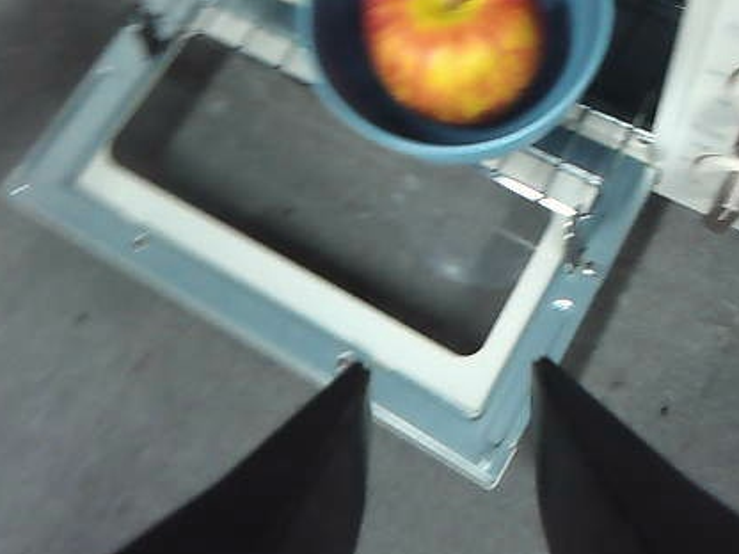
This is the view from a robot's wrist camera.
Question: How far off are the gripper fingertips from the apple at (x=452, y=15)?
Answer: 0.204m

